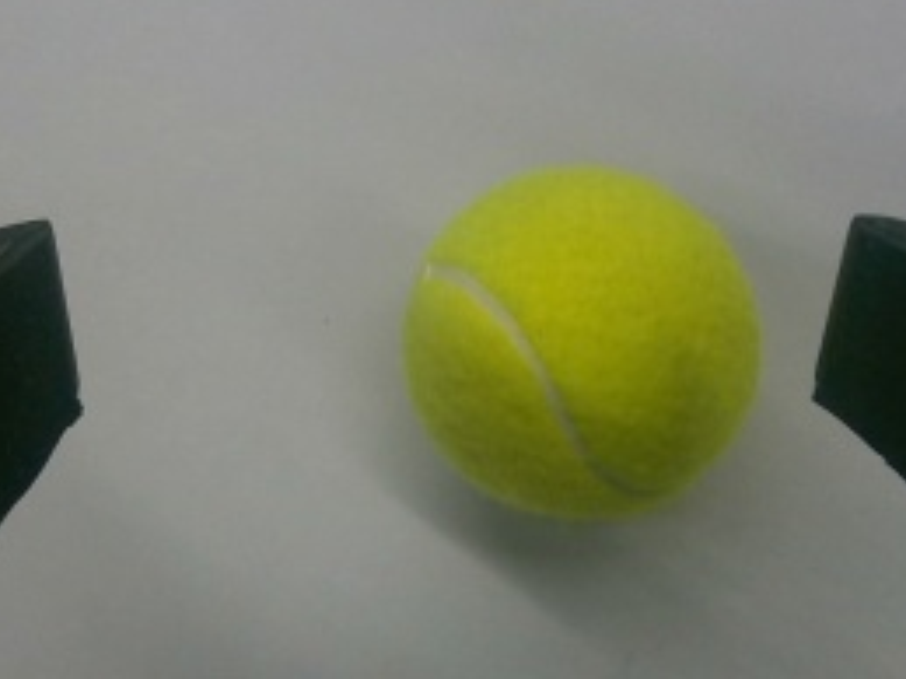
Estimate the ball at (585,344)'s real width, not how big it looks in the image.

2.3 in

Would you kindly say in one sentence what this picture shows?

The picture shows a yellow-green tennis ball on a plain grey surface, between two dark gripper jaws.

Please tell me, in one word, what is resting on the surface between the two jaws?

Ball

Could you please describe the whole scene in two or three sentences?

A bright yellow-green tennis ball with a pale curved seam sits on a plain grey surface. Two dark gripper jaws are partly visible at the left and right edges of the picture, and the ball is closer to the right one. The ball casts a soft shadow on the surface.

